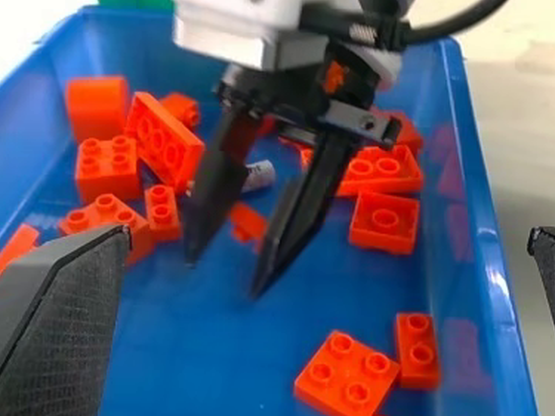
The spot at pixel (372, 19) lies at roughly 18 cm from the camera.
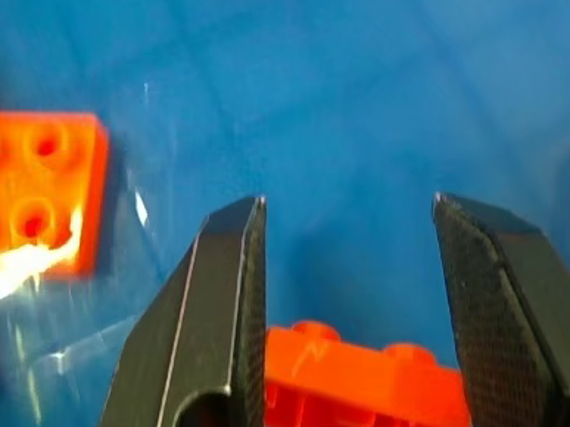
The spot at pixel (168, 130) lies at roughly 14 cm from the camera.
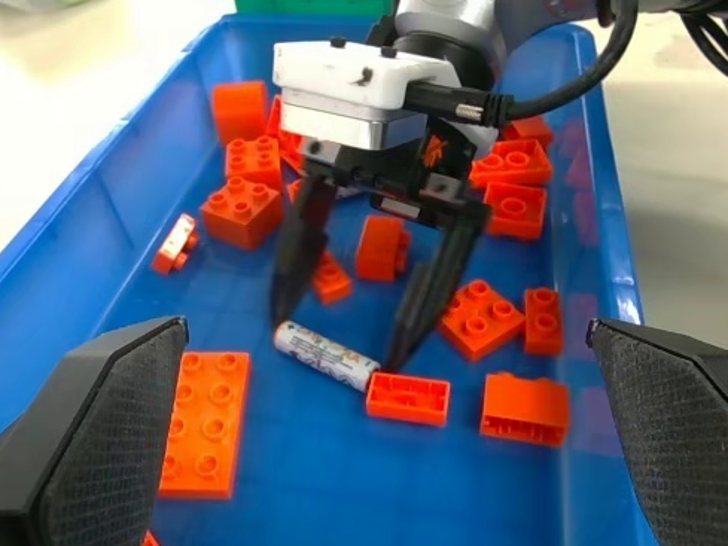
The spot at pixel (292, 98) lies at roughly 20 cm from the camera.
